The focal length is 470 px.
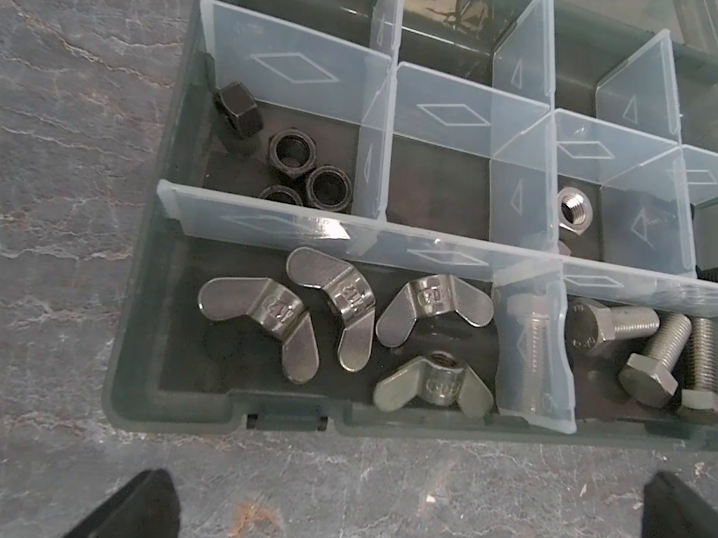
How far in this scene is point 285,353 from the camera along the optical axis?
19.6 centimetres

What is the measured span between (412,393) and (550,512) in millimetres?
91

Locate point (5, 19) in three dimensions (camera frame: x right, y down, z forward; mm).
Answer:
(-147, -99, 205)

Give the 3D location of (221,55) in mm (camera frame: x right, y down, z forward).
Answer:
(-54, -81, 190)

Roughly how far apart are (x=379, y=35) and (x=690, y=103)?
21.3cm

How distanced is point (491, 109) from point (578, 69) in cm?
10.7

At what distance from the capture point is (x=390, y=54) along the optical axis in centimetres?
18.2

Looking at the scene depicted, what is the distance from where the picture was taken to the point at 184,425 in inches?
5.85

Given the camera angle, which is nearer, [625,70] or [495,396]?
[495,396]

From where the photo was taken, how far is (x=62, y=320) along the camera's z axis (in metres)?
0.19

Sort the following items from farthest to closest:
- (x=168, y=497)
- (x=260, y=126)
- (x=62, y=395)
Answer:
(x=260, y=126) → (x=62, y=395) → (x=168, y=497)

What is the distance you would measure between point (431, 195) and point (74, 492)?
18.2 cm

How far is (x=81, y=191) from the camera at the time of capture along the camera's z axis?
200mm

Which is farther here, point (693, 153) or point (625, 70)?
point (625, 70)

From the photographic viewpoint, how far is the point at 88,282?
0.20 m

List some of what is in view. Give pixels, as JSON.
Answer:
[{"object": "dark grey organizer box", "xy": [187, 395]}]

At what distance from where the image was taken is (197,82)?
0.18 m

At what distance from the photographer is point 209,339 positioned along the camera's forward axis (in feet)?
0.65
